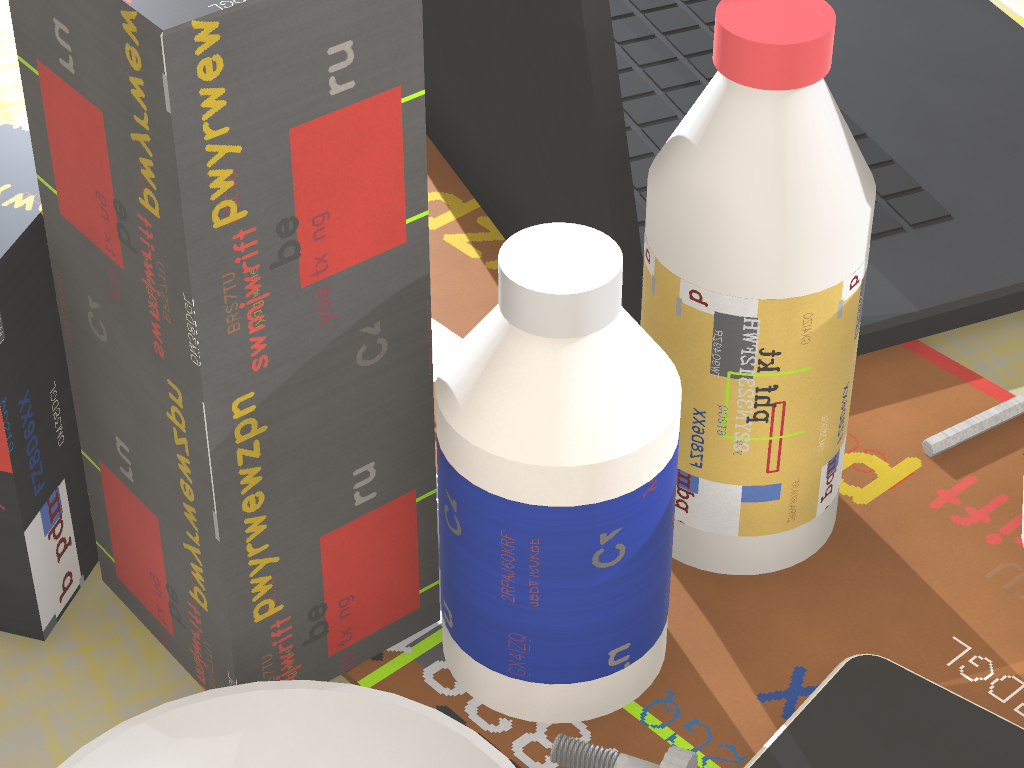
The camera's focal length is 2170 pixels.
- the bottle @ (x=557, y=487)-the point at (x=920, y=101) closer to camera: the bottle @ (x=557, y=487)
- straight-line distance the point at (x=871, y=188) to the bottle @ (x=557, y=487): 0.120 meters
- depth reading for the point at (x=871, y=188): 0.566 meters
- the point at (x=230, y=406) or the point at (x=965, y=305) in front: the point at (x=230, y=406)
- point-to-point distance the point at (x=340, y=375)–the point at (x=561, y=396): 0.055 meters
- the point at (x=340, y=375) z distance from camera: 0.529 meters
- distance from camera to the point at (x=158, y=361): 0.516 meters
